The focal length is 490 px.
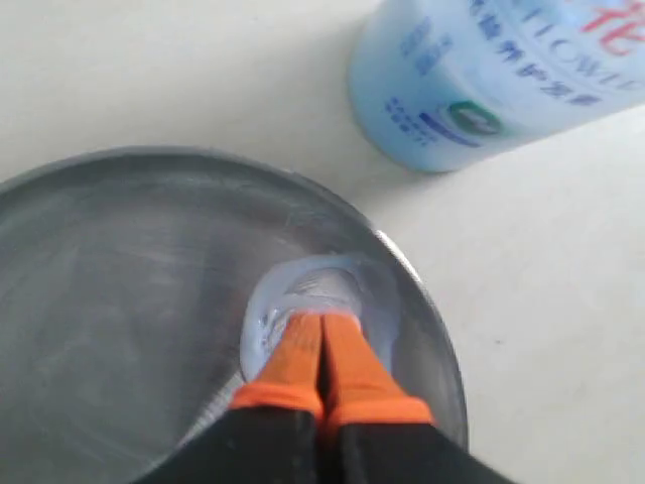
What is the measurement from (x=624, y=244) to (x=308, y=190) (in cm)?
16.9

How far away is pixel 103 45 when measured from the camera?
221mm

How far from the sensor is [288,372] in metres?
0.087

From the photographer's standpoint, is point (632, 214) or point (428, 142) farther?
point (632, 214)

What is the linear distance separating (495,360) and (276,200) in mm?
132

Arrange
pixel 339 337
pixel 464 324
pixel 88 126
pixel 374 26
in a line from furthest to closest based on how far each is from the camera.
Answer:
1. pixel 464 324
2. pixel 88 126
3. pixel 374 26
4. pixel 339 337

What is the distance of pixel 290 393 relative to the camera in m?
0.081

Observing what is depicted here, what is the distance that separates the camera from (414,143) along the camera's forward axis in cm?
20.6

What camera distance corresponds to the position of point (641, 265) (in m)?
0.261

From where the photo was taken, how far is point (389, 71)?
0.184 metres

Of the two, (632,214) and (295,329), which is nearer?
(295,329)

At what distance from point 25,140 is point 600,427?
30.3 cm

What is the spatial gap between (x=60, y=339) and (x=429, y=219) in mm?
172

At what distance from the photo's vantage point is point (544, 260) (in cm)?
25.1

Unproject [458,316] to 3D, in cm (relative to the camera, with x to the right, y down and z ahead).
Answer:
(6.7, 4.7, 24.2)

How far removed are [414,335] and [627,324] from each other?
11.7cm

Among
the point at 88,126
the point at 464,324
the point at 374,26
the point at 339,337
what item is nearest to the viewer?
the point at 339,337

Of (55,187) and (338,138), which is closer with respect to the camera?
(55,187)

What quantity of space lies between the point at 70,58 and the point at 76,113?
2.4 cm

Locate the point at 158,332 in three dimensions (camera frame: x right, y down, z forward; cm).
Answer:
(-7.1, 4.9, 21.7)

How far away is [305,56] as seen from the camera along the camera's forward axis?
0.778 ft

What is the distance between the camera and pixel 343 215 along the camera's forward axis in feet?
0.736

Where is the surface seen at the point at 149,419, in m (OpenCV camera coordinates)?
(-0.074, 0.086, 0.216)
